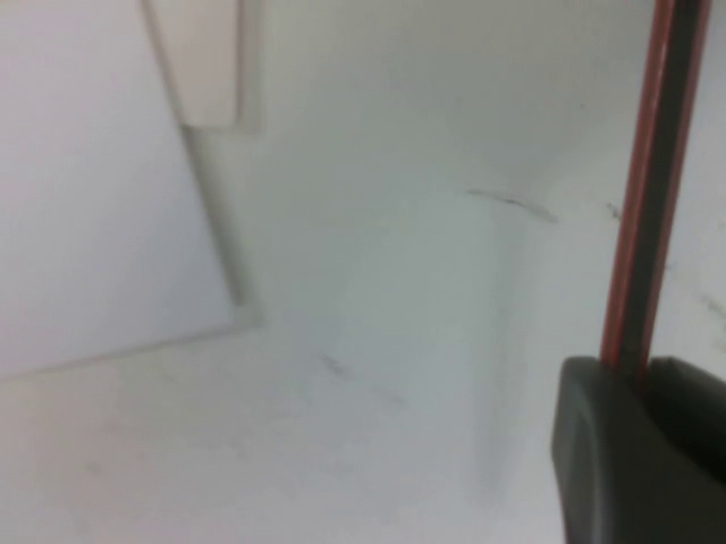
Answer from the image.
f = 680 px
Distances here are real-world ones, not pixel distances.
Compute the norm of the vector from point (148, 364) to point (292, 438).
approx. 5.3 cm

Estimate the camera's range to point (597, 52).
approx. 18.5 cm

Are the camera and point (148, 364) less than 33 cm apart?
yes

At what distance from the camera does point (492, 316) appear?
approx. 20.1 cm

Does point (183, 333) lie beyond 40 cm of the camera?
no

